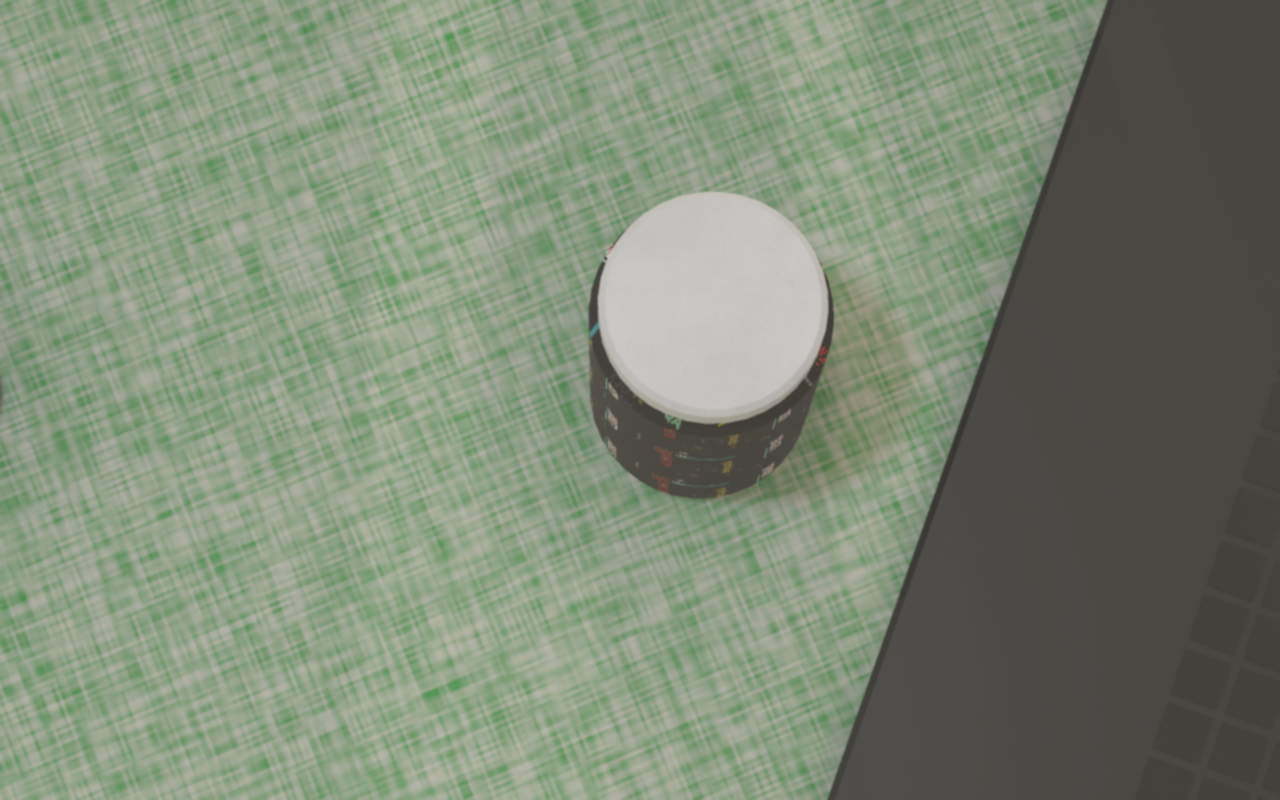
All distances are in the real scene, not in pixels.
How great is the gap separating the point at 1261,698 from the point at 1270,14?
23.3 centimetres

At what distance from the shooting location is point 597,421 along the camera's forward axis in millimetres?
1174

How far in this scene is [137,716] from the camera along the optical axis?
1178 mm

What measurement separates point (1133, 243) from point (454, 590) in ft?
0.839

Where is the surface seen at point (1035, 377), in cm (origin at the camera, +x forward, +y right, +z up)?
(118.8, 13.2, 0.8)

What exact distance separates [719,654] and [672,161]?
0.169 metres

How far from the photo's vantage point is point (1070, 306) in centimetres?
119.3

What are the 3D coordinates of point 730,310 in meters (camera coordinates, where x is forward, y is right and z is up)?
(1.048, 0.027, 0.026)

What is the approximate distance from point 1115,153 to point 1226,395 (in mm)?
90

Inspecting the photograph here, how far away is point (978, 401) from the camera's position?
1187mm

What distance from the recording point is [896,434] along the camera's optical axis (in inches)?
47.11

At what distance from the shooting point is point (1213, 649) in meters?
1.173

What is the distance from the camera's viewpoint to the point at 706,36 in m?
1.220

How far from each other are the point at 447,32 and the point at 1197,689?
336 millimetres

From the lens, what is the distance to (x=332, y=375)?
1.198 meters

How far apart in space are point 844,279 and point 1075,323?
3.12 inches

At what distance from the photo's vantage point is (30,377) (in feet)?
3.927

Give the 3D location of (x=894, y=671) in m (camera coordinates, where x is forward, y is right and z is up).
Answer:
(1.171, 0.084, -0.089)
